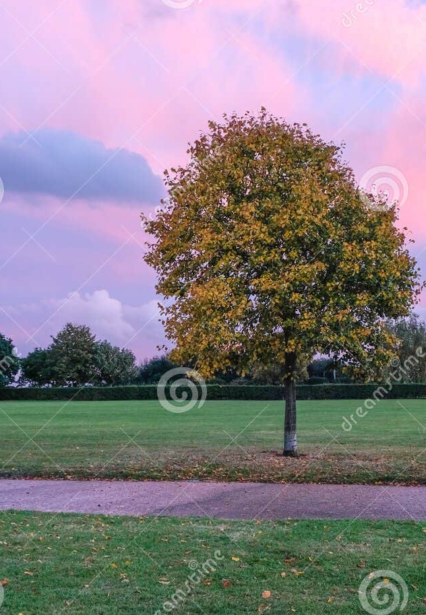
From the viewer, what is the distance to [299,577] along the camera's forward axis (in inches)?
306

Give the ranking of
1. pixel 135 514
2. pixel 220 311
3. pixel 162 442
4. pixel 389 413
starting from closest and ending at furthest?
pixel 135 514
pixel 220 311
pixel 162 442
pixel 389 413

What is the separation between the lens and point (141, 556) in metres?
8.99

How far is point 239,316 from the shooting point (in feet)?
56.3

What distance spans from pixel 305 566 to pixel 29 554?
3232 mm

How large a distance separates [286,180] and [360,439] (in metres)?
9.71

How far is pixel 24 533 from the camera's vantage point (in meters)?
10.6

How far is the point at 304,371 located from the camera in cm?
2029

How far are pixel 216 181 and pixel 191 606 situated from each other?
13.0 m

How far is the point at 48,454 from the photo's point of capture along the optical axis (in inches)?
835

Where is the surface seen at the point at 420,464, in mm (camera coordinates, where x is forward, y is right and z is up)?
(17543, 4742, -3598)

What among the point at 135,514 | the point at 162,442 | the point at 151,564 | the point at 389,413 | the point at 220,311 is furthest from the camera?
the point at 389,413

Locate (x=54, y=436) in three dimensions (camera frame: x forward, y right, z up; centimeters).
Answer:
(2702, -531, -438)

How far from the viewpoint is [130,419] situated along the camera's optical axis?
37639mm

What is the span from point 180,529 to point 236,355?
816 cm

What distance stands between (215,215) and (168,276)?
1.88m

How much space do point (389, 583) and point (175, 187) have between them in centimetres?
1333

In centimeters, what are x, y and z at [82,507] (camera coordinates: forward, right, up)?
(1282, -208, -322)

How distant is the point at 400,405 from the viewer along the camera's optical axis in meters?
51.7

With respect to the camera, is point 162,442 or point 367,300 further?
point 162,442

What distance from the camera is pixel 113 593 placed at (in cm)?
747

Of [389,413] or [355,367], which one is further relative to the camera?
[389,413]

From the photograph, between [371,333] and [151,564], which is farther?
[371,333]
